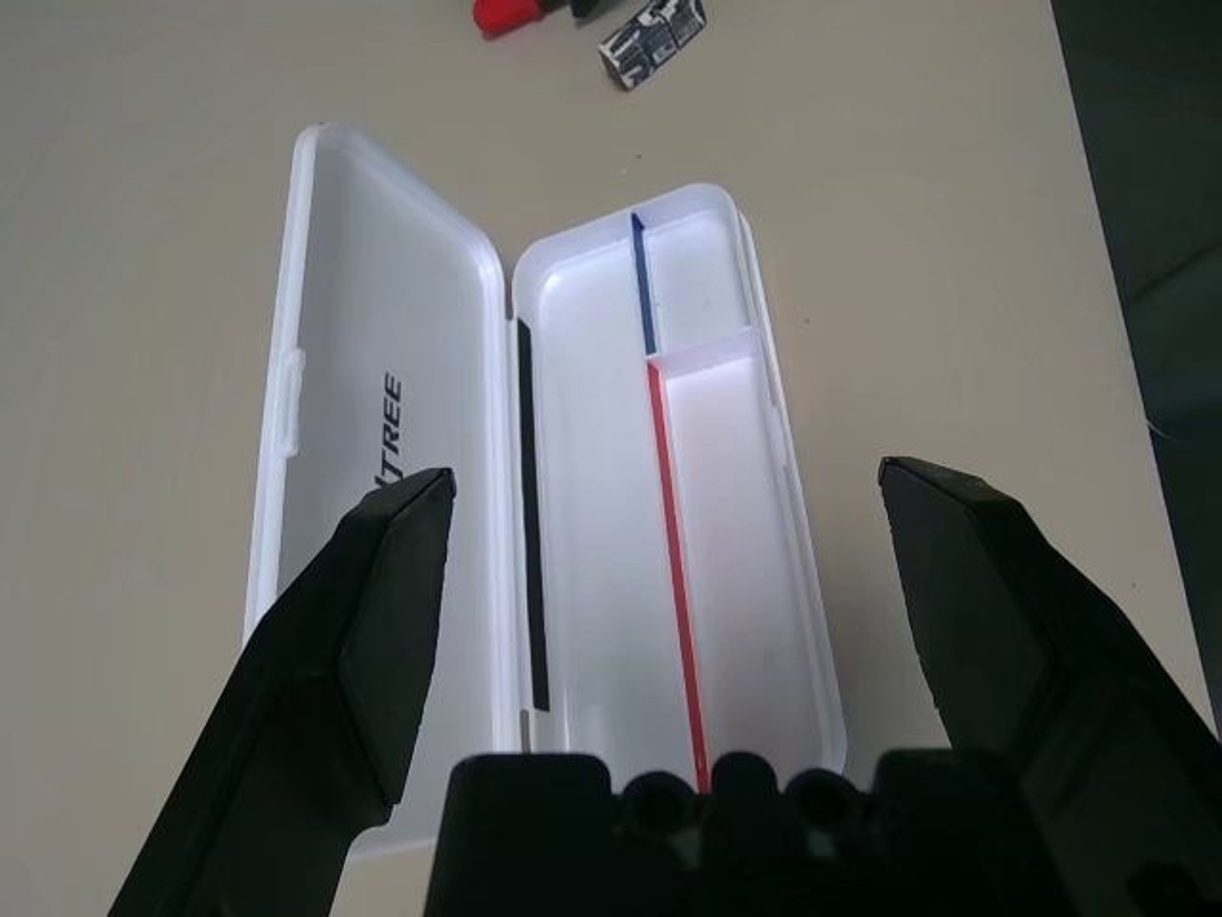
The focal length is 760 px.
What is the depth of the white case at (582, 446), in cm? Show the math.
Physical size: about 14.9 cm
Endpoints: (256, 506), (786, 410)
Apparent size = sqrt((786 - 256)^2 + (506 - 410)^2) = 539 px
Depth = focal length * physical size / apparent size = 760 * 14.9 / 539 = 21.0 cm
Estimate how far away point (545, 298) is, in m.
0.280
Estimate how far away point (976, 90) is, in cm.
24.4
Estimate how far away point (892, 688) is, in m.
0.196
